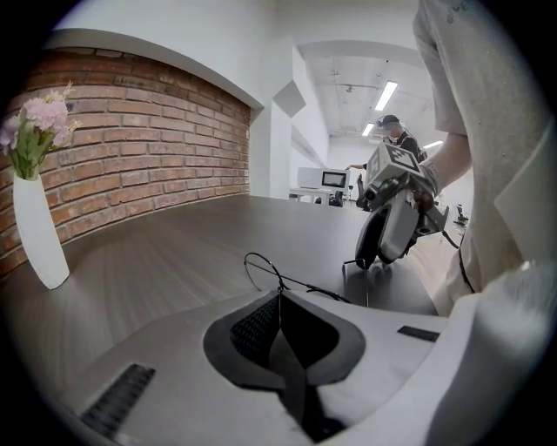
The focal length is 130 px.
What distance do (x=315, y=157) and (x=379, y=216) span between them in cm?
311.4

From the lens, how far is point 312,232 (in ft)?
0.96

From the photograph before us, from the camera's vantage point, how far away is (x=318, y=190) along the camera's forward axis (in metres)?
1.42

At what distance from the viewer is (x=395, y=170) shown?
0.14 metres

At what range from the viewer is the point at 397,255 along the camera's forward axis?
10.7cm

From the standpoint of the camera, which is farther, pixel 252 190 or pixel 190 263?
pixel 252 190

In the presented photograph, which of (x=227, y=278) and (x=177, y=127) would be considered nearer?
(x=227, y=278)

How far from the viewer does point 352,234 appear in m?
0.29

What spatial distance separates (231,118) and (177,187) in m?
0.59

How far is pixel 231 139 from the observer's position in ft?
2.52

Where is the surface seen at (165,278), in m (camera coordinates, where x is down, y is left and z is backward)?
(0.071, 0.148, -0.127)

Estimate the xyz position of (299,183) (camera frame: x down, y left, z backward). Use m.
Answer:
(-0.517, -0.241, -1.621)

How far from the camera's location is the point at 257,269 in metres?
0.16

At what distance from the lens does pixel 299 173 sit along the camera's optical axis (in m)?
1.59

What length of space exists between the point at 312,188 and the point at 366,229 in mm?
1456

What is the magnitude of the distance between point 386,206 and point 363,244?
2.46 inches

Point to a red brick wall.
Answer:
(147, 157)

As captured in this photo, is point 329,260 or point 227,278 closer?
point 227,278
